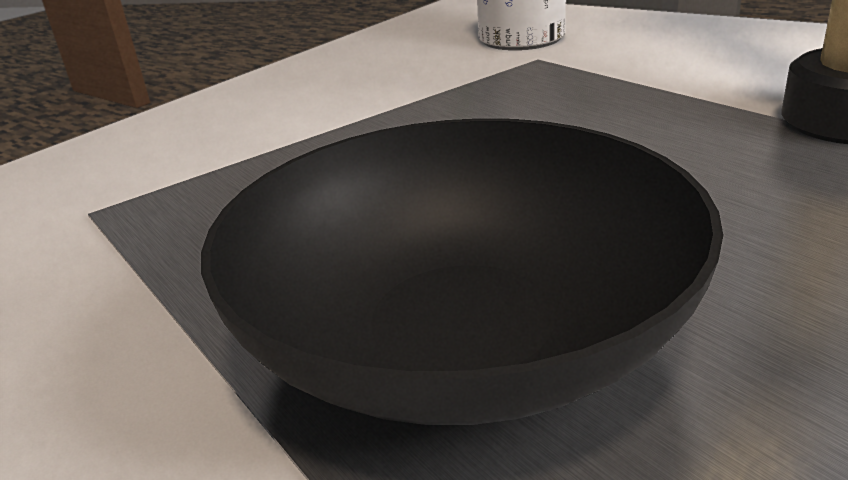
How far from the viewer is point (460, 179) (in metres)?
0.326

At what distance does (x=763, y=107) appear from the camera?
0.440 meters

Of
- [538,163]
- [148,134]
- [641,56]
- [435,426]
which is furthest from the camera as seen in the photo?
[641,56]

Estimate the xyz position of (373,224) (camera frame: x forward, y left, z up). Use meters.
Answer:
(0.316, 0.022, 0.007)

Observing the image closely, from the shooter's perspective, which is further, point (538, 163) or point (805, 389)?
point (538, 163)

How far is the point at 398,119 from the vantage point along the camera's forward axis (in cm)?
47.1

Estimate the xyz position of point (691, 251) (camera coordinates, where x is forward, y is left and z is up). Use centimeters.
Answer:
(24.2, -9.1, -0.4)

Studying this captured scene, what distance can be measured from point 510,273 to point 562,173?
0.052 m

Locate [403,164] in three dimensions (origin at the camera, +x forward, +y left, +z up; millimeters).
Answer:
(325, 9, 35)

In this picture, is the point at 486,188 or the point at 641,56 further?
the point at 641,56

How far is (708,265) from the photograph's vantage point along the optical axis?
8.16 inches

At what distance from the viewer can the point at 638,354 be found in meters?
0.189

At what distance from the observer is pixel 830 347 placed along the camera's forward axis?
0.246 meters

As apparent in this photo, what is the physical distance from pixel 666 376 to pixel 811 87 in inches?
8.93

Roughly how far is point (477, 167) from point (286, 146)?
0.544 feet

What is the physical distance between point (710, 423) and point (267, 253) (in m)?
0.169

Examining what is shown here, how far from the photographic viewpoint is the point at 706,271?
0.205 metres

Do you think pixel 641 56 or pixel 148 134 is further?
pixel 641 56

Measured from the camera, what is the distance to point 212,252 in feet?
0.793

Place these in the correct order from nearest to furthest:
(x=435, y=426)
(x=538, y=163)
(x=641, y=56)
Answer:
1. (x=435, y=426)
2. (x=538, y=163)
3. (x=641, y=56)

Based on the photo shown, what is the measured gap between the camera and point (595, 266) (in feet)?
0.928

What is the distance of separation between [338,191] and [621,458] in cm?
16.5

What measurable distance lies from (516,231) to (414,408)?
0.469 feet
